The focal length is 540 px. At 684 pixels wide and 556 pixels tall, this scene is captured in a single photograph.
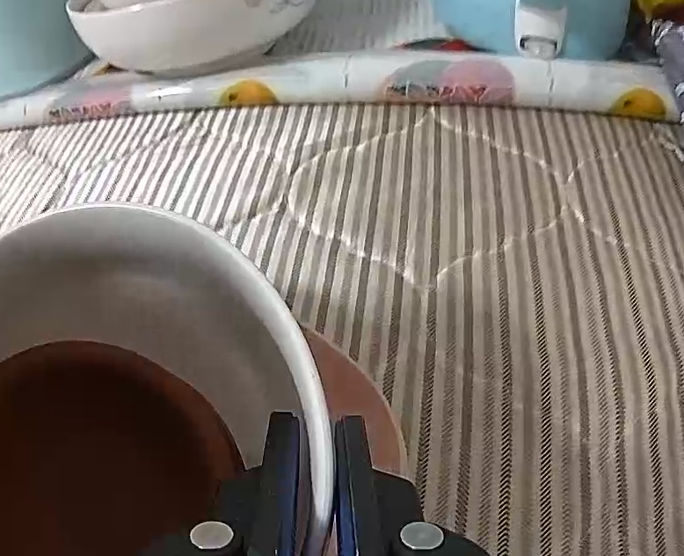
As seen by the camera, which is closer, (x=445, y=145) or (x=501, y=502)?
(x=501, y=502)

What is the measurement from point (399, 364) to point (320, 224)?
0.087 m

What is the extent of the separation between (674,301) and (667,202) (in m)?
0.068

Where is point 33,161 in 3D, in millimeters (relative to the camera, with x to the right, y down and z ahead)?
(-222, -86, 340)

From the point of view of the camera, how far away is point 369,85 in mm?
311

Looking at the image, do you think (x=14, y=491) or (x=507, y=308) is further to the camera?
(x=507, y=308)

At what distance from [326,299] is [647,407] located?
14.8cm

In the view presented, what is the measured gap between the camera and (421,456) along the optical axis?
19.5 cm

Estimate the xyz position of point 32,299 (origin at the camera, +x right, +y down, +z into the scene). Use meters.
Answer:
(-0.087, 0.006, 0.134)

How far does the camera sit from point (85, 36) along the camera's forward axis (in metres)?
0.317

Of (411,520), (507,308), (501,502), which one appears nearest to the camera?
(411,520)

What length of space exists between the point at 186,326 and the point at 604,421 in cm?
16.2

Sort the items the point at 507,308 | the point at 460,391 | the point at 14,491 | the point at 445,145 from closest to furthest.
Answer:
the point at 14,491, the point at 460,391, the point at 507,308, the point at 445,145

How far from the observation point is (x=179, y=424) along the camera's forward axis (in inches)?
4.62

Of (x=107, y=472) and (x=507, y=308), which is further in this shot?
(x=507, y=308)

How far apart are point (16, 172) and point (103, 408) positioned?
302 millimetres

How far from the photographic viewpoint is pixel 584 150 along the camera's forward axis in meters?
0.289

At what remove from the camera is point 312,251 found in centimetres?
26.1

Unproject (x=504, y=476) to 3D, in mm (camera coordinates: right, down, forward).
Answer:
(61, 73, 186)

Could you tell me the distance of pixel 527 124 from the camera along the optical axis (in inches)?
12.00

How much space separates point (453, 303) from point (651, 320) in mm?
94

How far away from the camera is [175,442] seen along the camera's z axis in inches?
4.55

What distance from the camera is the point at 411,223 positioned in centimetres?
26.6
